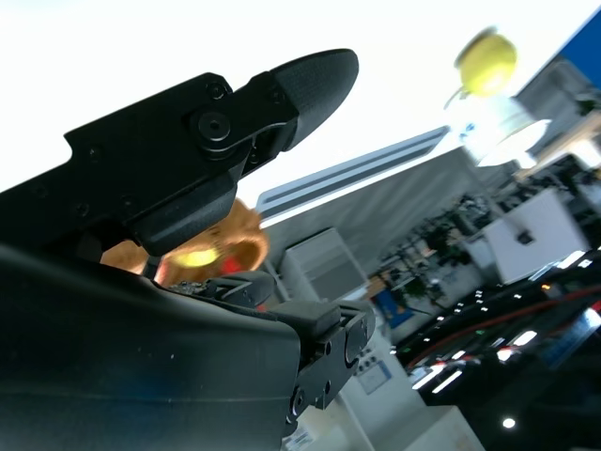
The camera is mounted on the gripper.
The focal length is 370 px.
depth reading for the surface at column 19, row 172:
0.25 m
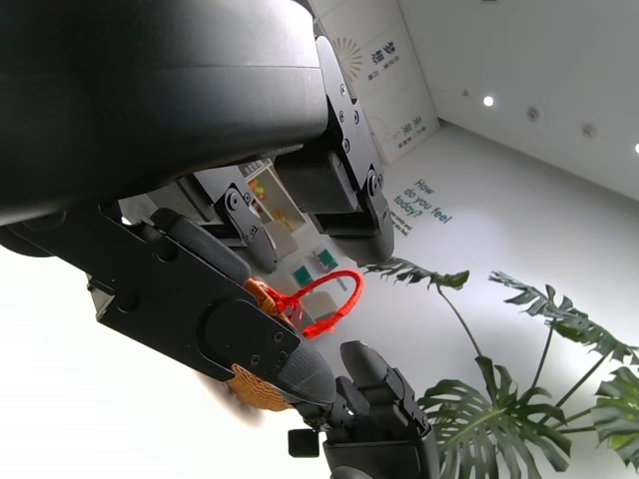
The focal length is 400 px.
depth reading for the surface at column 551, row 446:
1.41 m
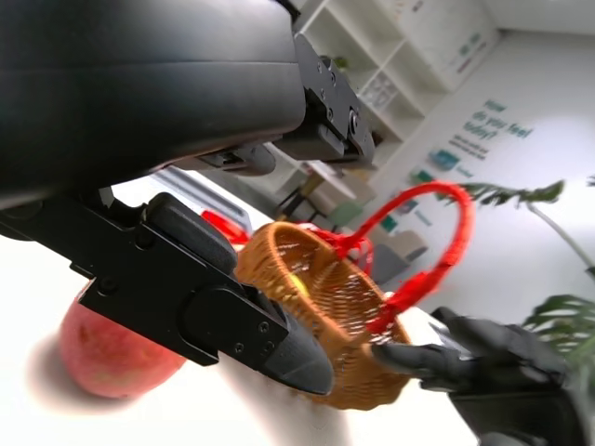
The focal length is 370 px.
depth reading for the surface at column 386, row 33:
3.57 m
